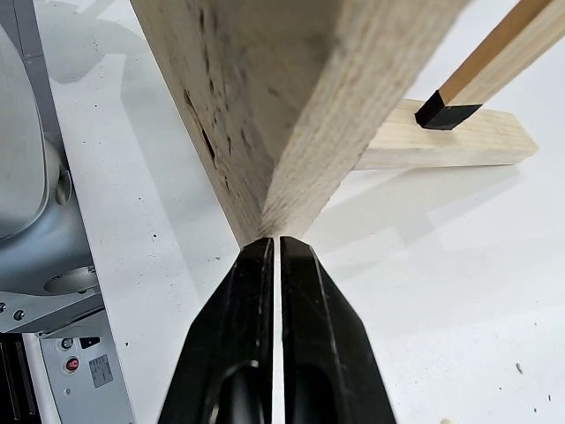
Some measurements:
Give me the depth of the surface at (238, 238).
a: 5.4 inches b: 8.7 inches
a

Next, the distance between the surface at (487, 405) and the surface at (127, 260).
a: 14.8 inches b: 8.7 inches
b

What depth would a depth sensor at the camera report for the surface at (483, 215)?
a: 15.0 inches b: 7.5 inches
b

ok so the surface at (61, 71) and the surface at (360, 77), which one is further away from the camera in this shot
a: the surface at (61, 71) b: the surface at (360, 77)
a

